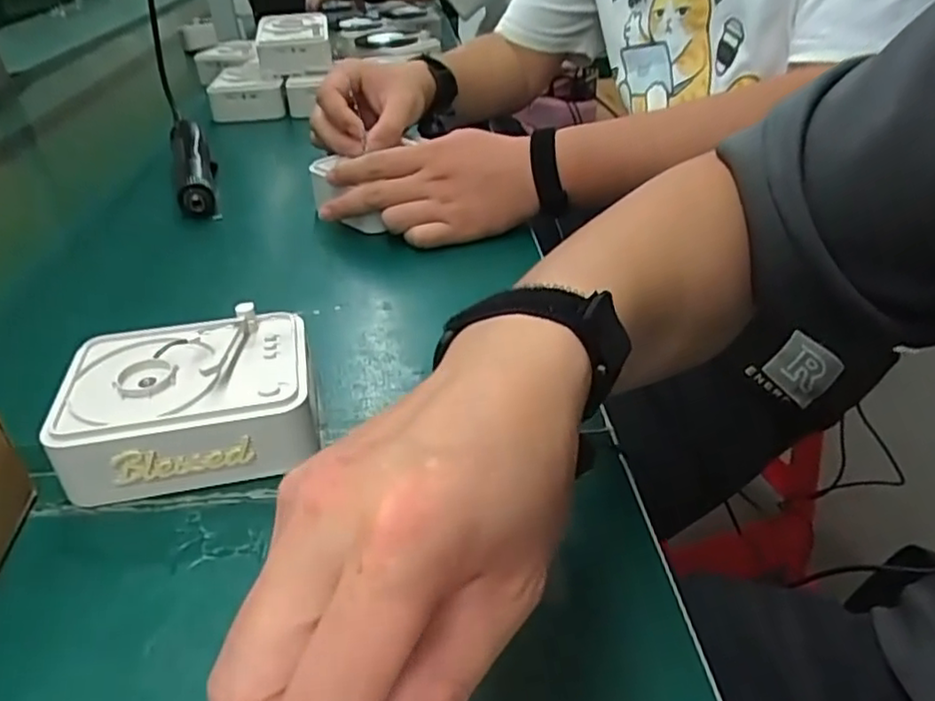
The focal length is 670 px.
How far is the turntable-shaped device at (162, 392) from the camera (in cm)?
36.2
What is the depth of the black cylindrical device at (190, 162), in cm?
70.2
